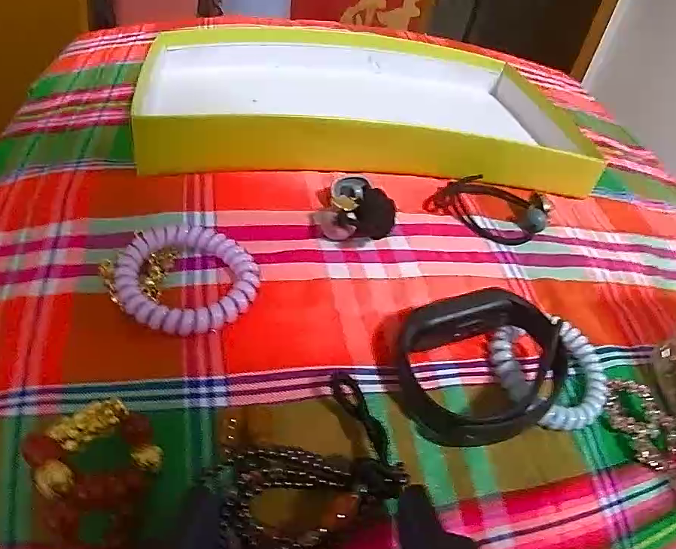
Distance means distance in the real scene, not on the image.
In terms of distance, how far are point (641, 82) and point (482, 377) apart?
208.7 cm

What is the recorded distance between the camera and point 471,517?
127 mm

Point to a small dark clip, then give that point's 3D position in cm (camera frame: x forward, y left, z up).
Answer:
(357, 211), at (20.2, -0.8, 2.8)

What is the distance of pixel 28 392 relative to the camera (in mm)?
128

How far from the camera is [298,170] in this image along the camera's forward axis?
0.234m

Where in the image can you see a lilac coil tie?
(187,286)

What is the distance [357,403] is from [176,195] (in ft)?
0.423

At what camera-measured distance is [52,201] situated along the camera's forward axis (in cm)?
19.3

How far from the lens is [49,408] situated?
126 mm

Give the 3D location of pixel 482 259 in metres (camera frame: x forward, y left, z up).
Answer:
(0.213, -0.068, 0.009)

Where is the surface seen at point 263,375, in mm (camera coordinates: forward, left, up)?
(150, 25, -33)

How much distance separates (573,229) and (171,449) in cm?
24.8

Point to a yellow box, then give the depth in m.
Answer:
[360, 147], 0.230 m

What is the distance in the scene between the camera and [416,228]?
8.63 inches

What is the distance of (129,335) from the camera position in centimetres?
15.1

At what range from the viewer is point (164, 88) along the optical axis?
275mm

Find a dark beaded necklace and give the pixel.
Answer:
(293, 512)

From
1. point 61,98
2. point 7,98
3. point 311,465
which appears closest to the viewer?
point 311,465

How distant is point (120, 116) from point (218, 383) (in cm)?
20.1

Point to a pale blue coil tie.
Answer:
(579, 392)

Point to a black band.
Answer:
(473, 369)

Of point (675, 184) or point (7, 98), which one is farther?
point (7, 98)
